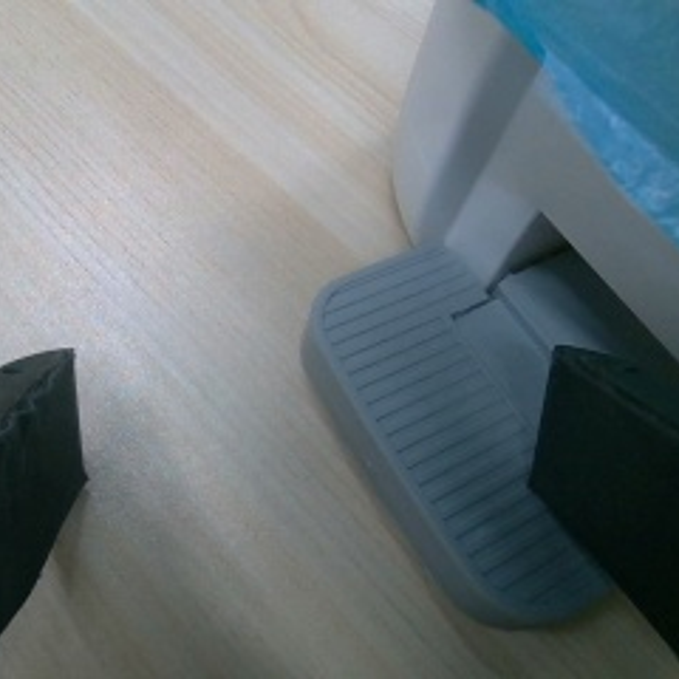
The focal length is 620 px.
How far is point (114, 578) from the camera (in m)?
0.099
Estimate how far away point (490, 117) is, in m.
0.105
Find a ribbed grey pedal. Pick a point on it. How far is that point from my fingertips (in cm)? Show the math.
Where the fingertips would meet: at (299, 375), depth ≈ 11.2 cm
Ribbed grey pedal: at (425, 357), depth ≈ 11.6 cm
Forward = object depth − fingertip depth = 11.6 − 11.2 = 0.4 cm
Right of the fingertips ≈ 2.4 cm
Down from the fingertips ≈ -0.3 cm
Straight-line distance = √(forward² + right² + down²) = √(0.4² + 2.4² + (-0.3)²) = 2.5 cm
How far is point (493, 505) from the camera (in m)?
0.104
